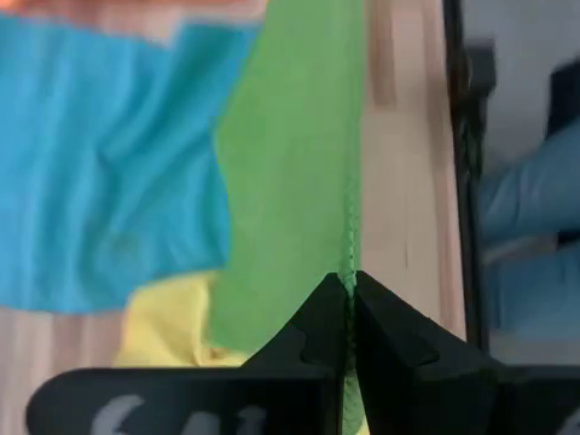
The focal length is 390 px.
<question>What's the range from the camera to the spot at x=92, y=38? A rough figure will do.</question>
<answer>roughly 422 mm</answer>
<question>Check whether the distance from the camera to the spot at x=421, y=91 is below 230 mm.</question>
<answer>no</answer>
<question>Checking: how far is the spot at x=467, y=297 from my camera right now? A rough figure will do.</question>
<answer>roughly 365 mm</answer>
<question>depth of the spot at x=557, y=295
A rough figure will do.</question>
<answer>roughly 575 mm</answer>
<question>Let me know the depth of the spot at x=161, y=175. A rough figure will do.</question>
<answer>roughly 396 mm</answer>
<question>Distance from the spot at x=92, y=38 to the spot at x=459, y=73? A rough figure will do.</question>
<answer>roughly 378 mm</answer>
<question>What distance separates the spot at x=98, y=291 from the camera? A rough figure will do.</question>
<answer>roughly 384 mm</answer>
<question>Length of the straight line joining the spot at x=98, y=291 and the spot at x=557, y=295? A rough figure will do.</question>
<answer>roughly 626 mm</answer>
